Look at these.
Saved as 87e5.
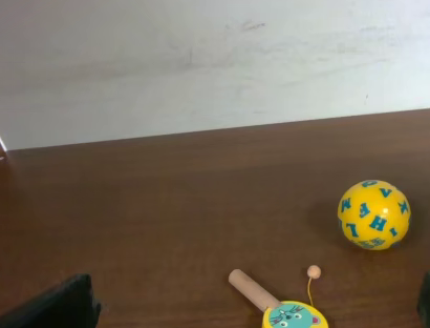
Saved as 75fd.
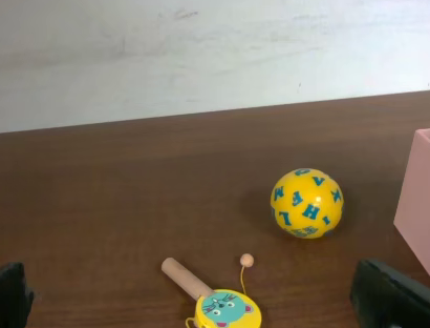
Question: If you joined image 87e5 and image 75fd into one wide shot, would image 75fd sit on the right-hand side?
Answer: Yes

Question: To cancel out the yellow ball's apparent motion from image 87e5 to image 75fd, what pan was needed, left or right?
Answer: Left

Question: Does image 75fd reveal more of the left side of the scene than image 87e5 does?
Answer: No

